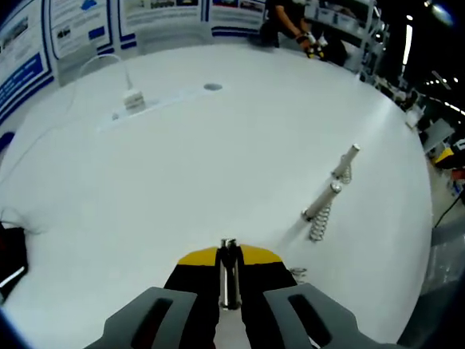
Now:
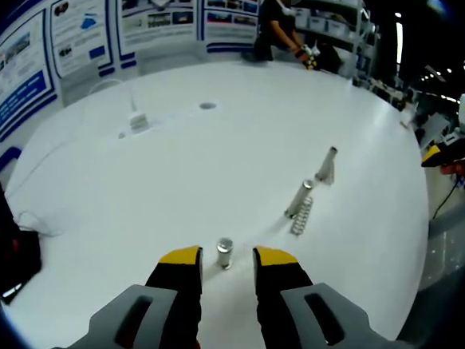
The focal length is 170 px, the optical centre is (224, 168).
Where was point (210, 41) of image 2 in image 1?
[214, 24]
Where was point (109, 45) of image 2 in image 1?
[109, 26]
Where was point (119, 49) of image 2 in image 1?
[119, 29]
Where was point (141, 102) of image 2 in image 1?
[138, 80]
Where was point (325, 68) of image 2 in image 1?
[332, 60]
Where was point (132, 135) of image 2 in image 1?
[126, 116]
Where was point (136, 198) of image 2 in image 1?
[129, 191]
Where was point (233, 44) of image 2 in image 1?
[238, 29]
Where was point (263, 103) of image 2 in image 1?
[273, 89]
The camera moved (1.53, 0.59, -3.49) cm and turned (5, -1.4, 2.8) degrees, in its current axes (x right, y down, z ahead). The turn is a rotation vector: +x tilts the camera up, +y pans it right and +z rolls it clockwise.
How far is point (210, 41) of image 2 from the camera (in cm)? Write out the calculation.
In image 1: (214, 24)
Lens distortion: too large to triangulate
Depth ~ 172.0 cm
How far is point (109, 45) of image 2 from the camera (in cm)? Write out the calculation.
In image 1: (109, 26)
Lens distortion: too large to triangulate
Depth ~ 109.5 cm
